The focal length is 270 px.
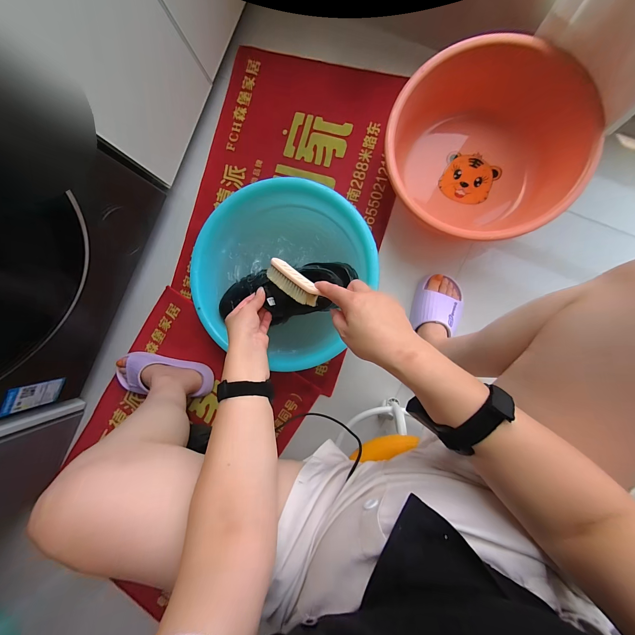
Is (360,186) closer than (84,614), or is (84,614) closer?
(360,186)

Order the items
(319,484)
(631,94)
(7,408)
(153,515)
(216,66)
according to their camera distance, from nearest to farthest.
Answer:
(153,515) < (319,484) < (631,94) < (7,408) < (216,66)

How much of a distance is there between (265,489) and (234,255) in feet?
1.535

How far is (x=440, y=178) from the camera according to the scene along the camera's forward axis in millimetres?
623

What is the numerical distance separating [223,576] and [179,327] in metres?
0.608

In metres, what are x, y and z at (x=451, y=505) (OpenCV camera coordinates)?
(0.150, 0.210, 0.302)

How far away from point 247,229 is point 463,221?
0.513 meters

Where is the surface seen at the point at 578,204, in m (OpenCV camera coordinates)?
(1.344, -0.581, 1.395)

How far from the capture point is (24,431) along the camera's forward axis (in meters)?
0.642

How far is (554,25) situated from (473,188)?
0.262 metres

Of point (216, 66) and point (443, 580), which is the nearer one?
point (443, 580)

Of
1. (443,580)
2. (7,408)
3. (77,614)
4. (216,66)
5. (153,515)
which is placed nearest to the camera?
(443,580)

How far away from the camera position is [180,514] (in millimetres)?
300

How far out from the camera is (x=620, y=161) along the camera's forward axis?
3.936 feet

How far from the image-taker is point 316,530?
0.339 meters

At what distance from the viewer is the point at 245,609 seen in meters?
0.221

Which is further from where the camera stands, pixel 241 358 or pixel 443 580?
pixel 241 358

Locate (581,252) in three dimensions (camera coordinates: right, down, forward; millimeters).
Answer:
(765, -187, 784)

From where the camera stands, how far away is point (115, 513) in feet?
0.907

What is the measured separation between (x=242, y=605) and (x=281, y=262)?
39.2cm

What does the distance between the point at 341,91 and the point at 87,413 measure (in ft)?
3.534

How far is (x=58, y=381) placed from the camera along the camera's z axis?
0.640 metres

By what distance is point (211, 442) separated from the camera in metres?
0.330
